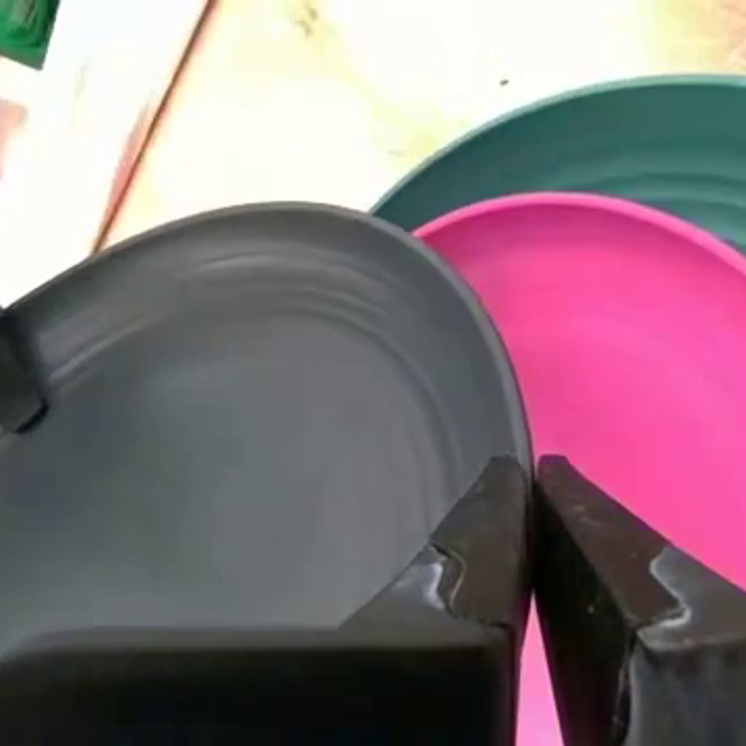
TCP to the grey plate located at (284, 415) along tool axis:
52 mm
